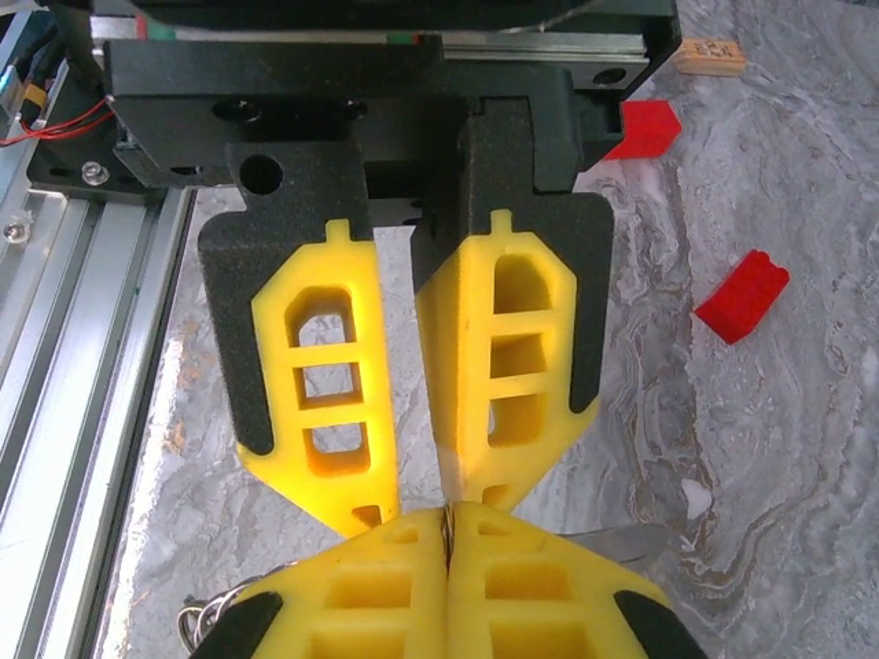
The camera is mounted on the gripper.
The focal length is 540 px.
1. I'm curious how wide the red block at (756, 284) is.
31 mm
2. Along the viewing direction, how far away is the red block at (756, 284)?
346 mm
